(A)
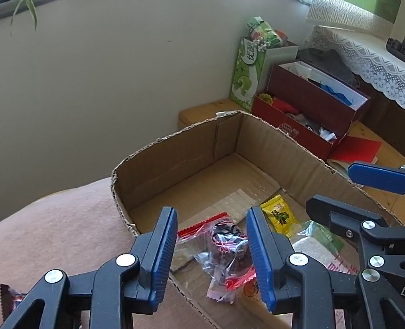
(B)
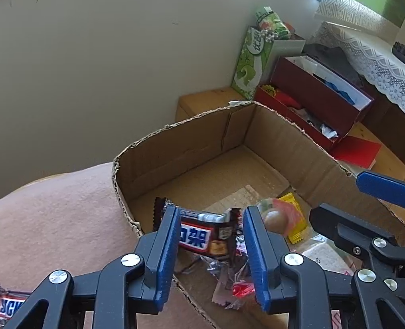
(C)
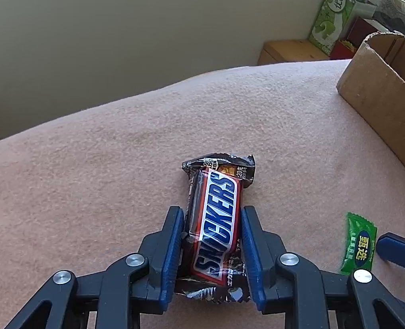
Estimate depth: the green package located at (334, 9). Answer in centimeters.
60.9 cm
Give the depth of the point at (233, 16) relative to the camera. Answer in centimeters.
57.2 cm
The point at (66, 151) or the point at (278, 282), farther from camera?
the point at (66, 151)
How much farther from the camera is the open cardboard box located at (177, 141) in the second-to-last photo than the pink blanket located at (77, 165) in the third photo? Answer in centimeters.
7.6 cm
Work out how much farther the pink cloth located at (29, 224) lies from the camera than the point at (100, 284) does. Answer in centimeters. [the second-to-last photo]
11.1 cm
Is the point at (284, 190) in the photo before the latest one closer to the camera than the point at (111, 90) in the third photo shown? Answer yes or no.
yes
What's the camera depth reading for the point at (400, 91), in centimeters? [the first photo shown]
68.6 cm
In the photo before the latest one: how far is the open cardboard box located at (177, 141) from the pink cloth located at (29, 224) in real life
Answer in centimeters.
15.8 cm
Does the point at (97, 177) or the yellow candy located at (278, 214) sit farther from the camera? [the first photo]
the point at (97, 177)
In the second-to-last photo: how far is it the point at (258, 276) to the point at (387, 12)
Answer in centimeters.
179.9 cm
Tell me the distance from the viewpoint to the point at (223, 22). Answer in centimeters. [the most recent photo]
57.5 cm
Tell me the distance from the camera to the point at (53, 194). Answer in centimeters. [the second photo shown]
20.2 cm
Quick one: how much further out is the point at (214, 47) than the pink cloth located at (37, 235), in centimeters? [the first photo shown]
50.0 cm
